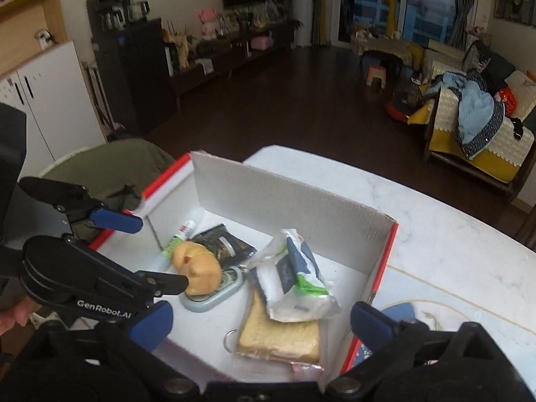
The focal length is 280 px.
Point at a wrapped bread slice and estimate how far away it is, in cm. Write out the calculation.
Pixel: (280, 331)
Edges: (245, 320), (320, 337)
Size in pixels = √((320 − 245)² + (337 − 320)²) = 77 px
Actual size ≈ 7.8 cm
Depth = focal length × actual size ÷ size in pixels = 280 × 7.8 ÷ 77 = 28.4 cm
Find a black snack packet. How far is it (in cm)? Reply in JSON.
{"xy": [228, 244], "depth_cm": 35.7}
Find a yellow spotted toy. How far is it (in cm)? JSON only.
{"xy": [391, 15], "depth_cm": 289.2}
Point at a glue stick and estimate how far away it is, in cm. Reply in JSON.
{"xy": [182, 233], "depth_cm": 39.0}
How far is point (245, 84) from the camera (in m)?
2.572
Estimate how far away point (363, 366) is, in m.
0.065
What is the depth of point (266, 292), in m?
0.292
